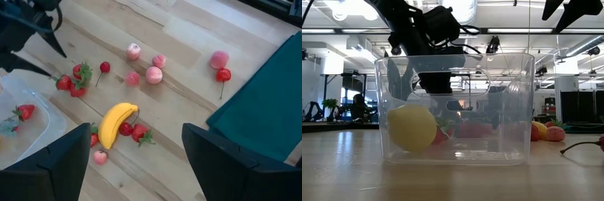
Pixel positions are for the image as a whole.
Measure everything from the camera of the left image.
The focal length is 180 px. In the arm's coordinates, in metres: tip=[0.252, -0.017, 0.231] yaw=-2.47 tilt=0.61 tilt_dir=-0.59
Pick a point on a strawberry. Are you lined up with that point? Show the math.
Strawberry: at (25, 112)
Where the gripper would land if it went straight down: (158, 137)
Offset right in the image ~ -0.270 m
Offset up in the image ~ 0.050 m
Image right, in the arm's axes = (cos(yaw), sin(yaw)) = (cos(-2.47), sin(-2.47)) = (-0.783, -0.622)
Image up, in the arm's axes = (-sin(yaw), cos(yaw)) = (0.622, -0.783)
Move = offset right * image right + offset up * image up = -0.270 * (-0.783, -0.622) + 0.050 * (0.622, -0.783) = (0.243, 0.129) m
Goal = tip + move = (0.252, -0.017) + (0.243, 0.129) = (0.495, 0.112) m
Length of the move = sqrt(0.243**2 + 0.129**2) = 0.275 m
Lined up (within 0.02 m)? 0.275 >= 0.02, so no
